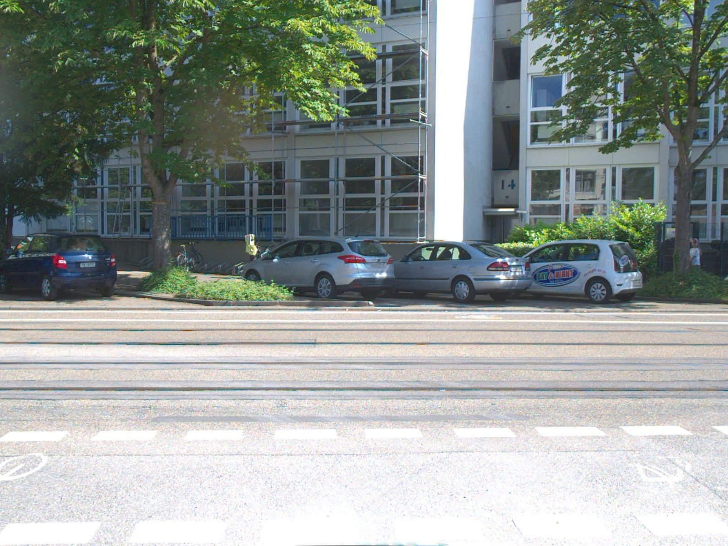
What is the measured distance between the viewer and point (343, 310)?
15.7 meters

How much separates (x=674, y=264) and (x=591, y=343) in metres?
10.3

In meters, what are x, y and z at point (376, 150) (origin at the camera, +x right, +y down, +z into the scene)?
(0.45, -4.17, 26.15)

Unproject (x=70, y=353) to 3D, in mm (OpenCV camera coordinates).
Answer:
(-3739, 976, 9318)

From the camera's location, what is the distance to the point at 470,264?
1725 centimetres

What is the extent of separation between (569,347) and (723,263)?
52.6ft

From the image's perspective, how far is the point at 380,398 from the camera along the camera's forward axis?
6.93 metres

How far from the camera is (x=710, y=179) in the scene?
1174 inches

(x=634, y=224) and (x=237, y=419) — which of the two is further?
(x=634, y=224)

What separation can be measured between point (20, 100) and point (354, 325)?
10.8 meters

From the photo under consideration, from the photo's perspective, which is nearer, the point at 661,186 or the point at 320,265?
the point at 320,265

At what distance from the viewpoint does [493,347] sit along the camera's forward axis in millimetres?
10008

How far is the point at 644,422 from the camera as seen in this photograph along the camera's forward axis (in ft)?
20.2

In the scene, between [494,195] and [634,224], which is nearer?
[634,224]

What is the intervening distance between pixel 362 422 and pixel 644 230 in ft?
67.8

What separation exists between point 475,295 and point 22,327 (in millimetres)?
9794

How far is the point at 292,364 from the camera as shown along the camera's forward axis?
28.3 ft

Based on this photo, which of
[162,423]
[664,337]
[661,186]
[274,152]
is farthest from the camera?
[661,186]

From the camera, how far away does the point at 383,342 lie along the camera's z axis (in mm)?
10467

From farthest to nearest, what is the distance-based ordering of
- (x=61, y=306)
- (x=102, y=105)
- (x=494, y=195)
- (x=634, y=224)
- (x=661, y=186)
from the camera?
1. (x=494, y=195)
2. (x=661, y=186)
3. (x=634, y=224)
4. (x=102, y=105)
5. (x=61, y=306)

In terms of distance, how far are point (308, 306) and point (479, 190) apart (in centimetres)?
1650

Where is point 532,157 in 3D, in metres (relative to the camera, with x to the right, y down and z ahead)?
(7.04, -4.61, 30.91)

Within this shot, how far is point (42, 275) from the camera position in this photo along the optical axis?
55.4 ft
